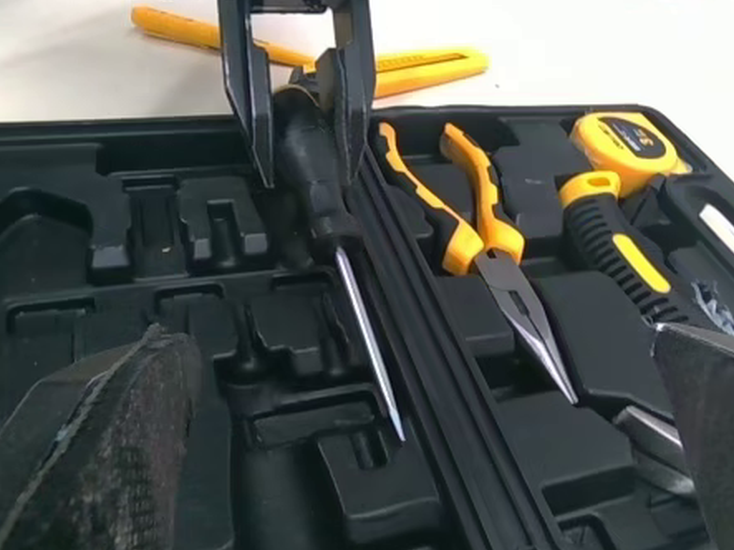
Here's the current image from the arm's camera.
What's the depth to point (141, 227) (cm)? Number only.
25.6
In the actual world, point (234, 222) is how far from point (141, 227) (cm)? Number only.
3.6
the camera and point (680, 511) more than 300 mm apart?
No
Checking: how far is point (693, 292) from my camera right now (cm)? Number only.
25.3
